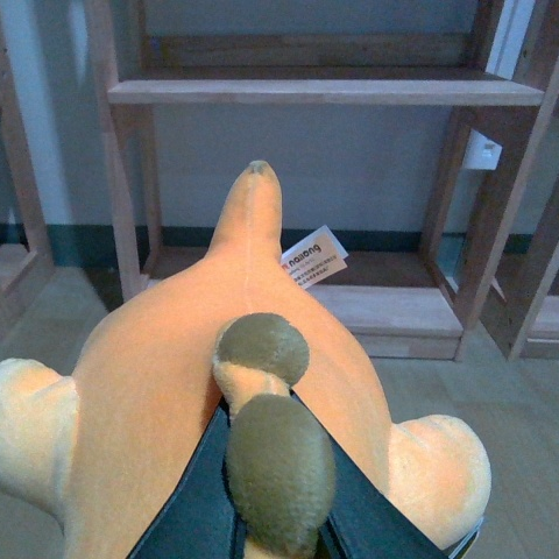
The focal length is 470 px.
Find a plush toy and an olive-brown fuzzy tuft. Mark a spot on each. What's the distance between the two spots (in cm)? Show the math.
Plush toy: at (219, 425), depth ≈ 8.2 cm
Olive-brown fuzzy tuft: at (278, 453), depth ≈ 6.6 cm
Gap across the image ≈ 0.8 cm
Depth gap = 8.2 - 6.6 = 1.6 cm
Total distance = √(gap across the image² + depth gap²) = √(0.8² + 1.6²) = 1.8 cm
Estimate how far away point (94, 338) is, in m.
0.165
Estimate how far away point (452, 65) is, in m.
0.897
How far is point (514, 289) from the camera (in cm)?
92.3
